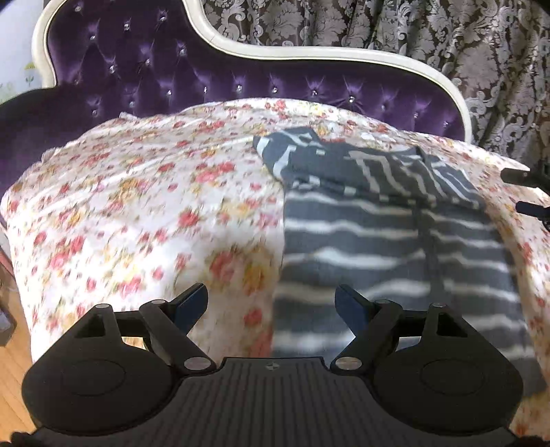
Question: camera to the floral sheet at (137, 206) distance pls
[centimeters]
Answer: about 27.1 centimeters

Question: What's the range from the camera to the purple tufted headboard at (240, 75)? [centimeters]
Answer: about 56.8 centimeters

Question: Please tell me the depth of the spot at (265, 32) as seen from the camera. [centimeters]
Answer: about 54.7 centimeters

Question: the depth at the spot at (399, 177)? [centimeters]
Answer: about 32.0 centimeters

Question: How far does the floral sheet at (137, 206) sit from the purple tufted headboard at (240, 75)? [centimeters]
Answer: about 47.7 centimeters

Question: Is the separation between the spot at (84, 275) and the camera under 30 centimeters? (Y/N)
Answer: Y

